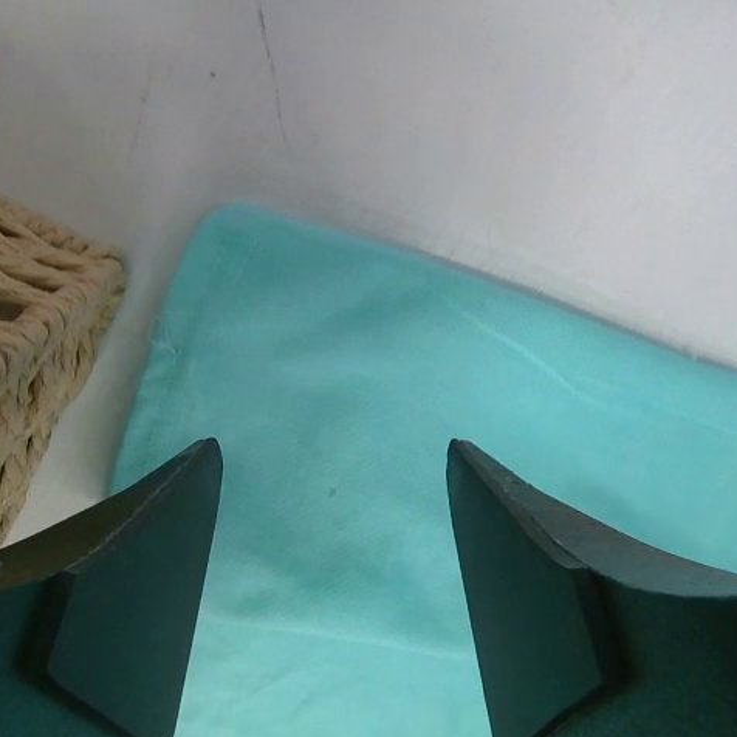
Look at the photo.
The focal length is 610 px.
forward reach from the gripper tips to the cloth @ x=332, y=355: 5 centimetres
